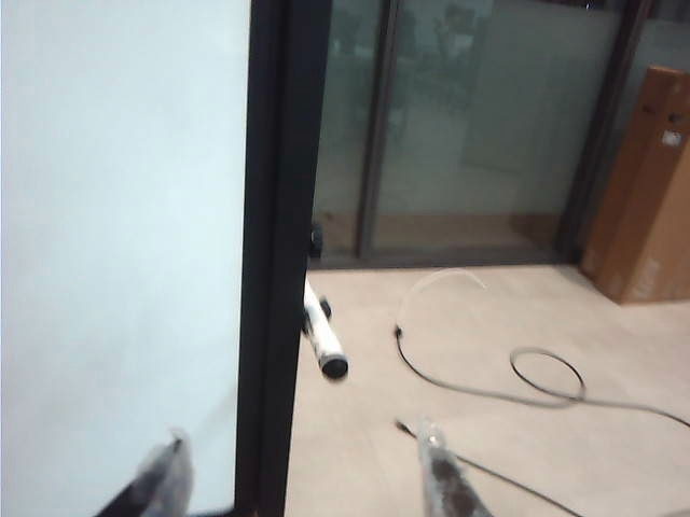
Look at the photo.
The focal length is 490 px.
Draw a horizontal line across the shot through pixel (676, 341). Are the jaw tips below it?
yes
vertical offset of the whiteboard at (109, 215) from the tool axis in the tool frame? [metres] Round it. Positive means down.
0.03
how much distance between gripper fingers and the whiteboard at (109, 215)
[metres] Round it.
0.21
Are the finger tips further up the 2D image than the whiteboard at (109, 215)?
no
